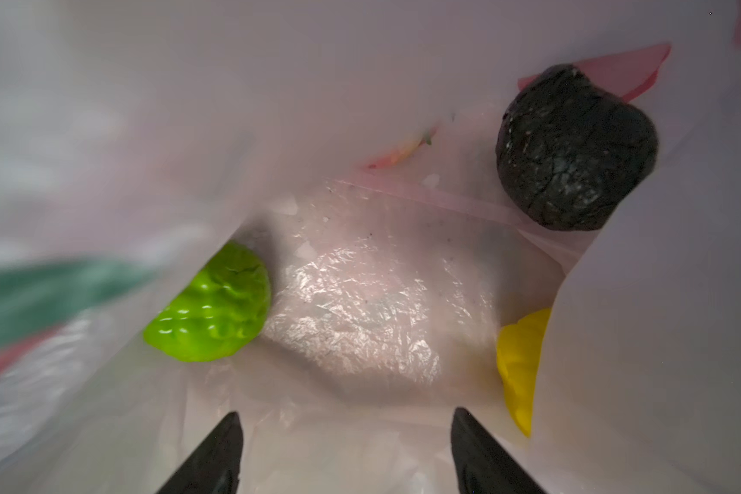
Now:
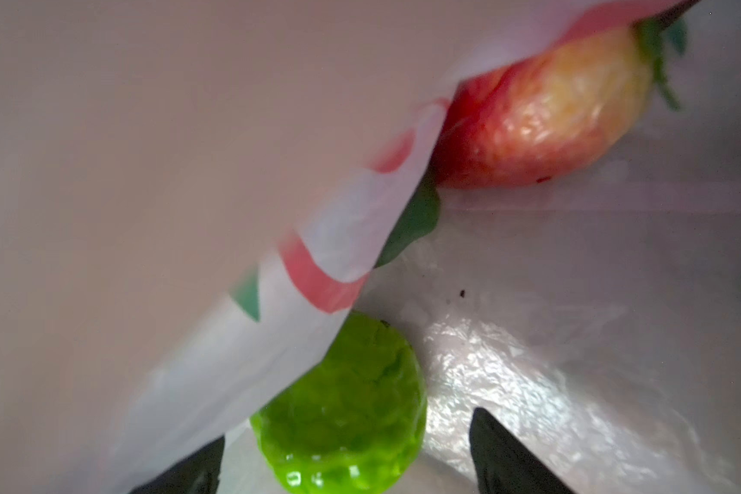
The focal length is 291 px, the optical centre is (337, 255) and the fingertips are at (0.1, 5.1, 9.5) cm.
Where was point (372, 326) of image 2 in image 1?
[241, 248]
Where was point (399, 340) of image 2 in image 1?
[258, 261]
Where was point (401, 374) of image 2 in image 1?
[254, 274]
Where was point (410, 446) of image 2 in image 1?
[253, 320]
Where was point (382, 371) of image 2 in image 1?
[242, 269]
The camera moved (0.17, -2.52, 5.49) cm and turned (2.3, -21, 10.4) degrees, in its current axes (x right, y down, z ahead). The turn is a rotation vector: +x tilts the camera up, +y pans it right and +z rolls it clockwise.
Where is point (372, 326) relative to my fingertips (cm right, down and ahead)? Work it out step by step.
Same point in image 1: (241, 248)
Lens distortion: small, but non-square pixels can throw off triangulation
Estimated depth ≈ 14.0 cm
Right of the camera ≈ 1.7 cm
Down from the camera ≈ 3.2 cm
Offset = (right, down, depth) − fingertips = (1.7, 3.2, 14.0) − (0.1, 5.1, 9.5) = (1.6, -1.9, 4.5) cm
Would closing now pinch that exact spot? no
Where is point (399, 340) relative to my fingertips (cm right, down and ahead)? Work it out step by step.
Same point in image 1: (258, 261)
Lens distortion: small, but non-square pixels can throw off triangulation
Estimated depth ≈ 13.9 cm
Right of the camera ≈ 3.0 cm
Down from the camera ≈ 3.8 cm
Offset = (right, down, depth) − fingertips = (3.0, 3.8, 13.9) − (0.1, 5.1, 9.5) = (2.9, -1.3, 4.4) cm
Would closing now pinch that exact spot? no
